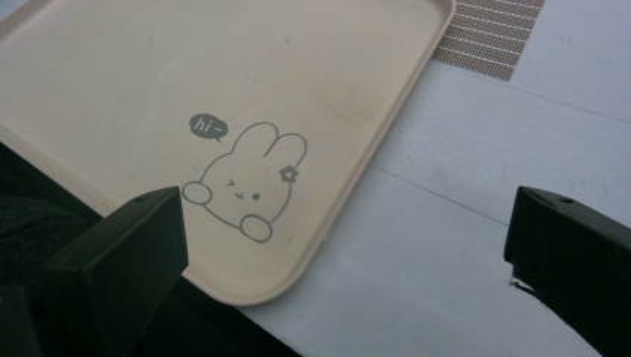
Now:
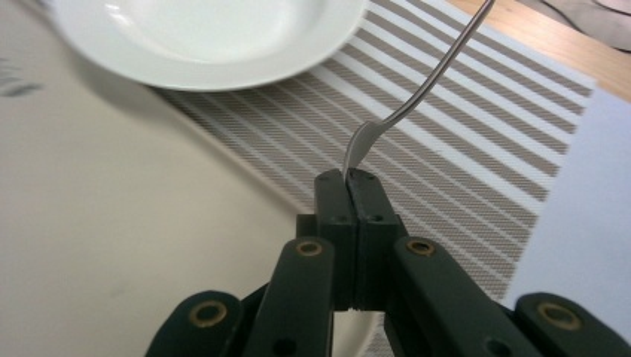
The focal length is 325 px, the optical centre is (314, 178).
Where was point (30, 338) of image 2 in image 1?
[249, 67]
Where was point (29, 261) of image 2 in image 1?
[232, 41]
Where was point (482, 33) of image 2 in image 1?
out of view
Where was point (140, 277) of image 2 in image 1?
[298, 33]
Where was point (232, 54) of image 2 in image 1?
out of view
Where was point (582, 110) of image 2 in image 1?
out of view
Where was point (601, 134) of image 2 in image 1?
out of view
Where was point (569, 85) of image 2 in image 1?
out of view
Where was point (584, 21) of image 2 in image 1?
out of view
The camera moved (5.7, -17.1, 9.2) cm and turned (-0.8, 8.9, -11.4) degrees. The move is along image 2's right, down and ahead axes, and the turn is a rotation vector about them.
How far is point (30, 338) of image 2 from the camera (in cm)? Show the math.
Match in image 1: (249, 67)
Lens distortion: small
With the camera's turn undone = (249, 67) rotated by (0.8, -8.9, 11.4) degrees = (220, 41)
Disparity in y = 41 − 338 = -297 px
Pixels from centre = 41 − 178 = -137 px
Depth = (focal length × move down − pixels from centre × move ahead) ÷ disparity = (325 × (-17.1) − (-137) × 9.2) ÷ (-297) = (-5557.5 − (-1260.4)) ÷ (-297) = -4297.1 ÷ (-297) = 14.5 cm
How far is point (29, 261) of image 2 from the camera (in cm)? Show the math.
Match in image 1: (232, 41)
Lens distortion: small
With the camera's turn undone = (232, 41) rotated by (0.8, -8.9, 11.4) degrees = (207, 10)
Disparity in y = 10 − 261 = -251 px
Pixels from centre = 10 − 178 = -168 px
Depth = (focal length × move down − pixels from centre × move ahead) ÷ disparity = (325 × (-17.1) − (-168) × 9.2) ÷ (-251) = (-5557.5 − (-1545.6)) ÷ (-251) = -4011.9 ÷ (-251) = 16.0 cm
